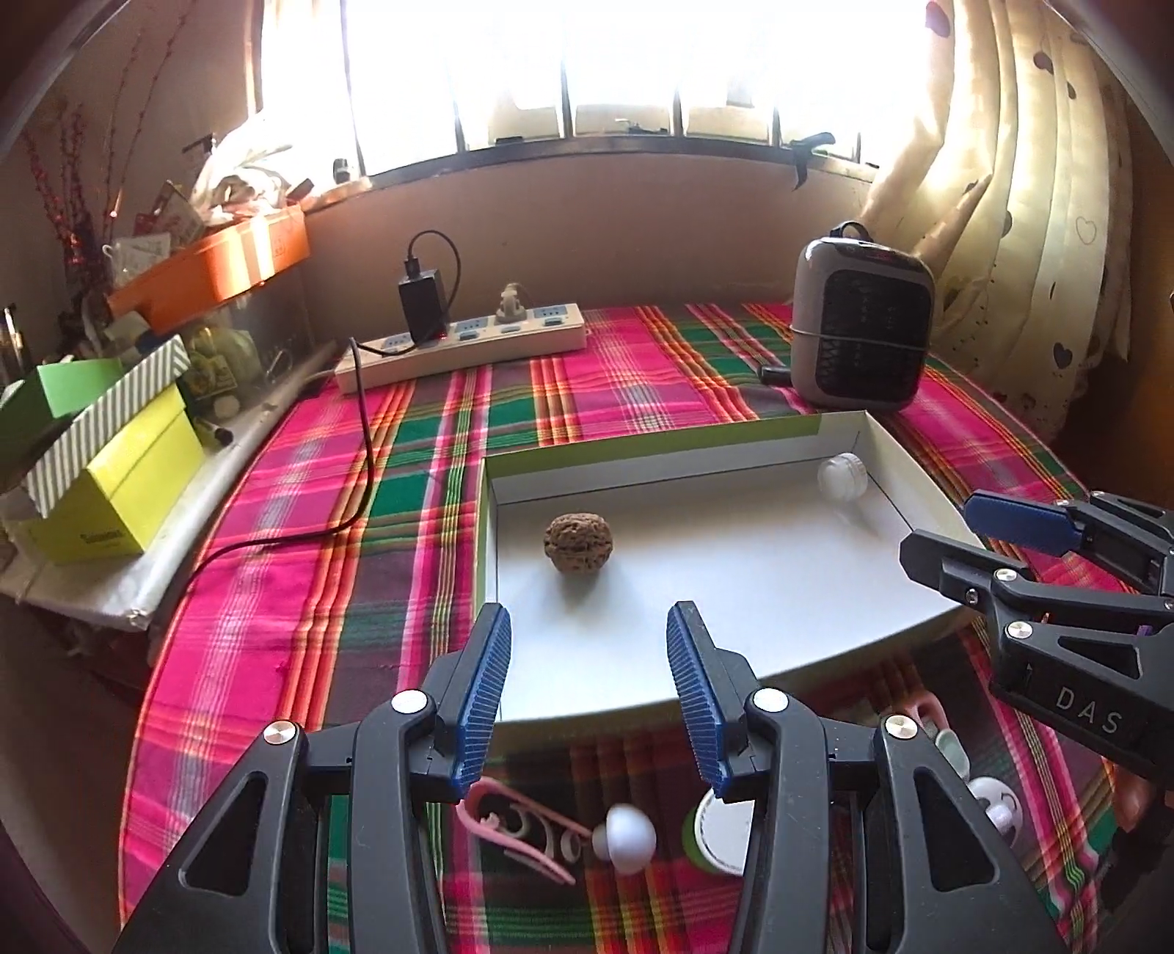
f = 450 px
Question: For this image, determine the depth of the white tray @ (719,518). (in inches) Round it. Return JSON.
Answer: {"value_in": 9}

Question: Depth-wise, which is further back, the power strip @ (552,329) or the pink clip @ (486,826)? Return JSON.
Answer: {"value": "power strip"}

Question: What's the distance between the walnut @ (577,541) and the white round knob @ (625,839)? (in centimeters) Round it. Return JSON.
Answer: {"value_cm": 13}

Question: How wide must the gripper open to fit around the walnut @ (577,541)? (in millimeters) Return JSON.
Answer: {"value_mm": 31}

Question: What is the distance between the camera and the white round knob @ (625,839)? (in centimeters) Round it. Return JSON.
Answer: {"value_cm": 11}

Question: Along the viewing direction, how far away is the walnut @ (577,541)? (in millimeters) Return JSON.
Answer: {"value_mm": 200}

